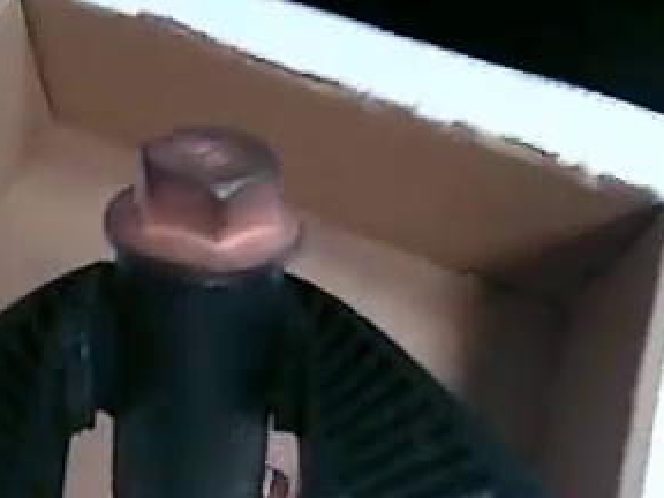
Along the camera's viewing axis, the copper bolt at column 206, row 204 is 114mm out.
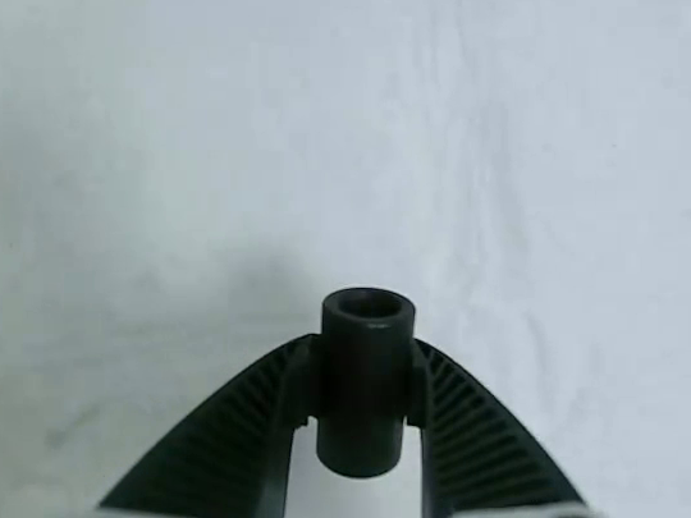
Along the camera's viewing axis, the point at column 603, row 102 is 164mm out.
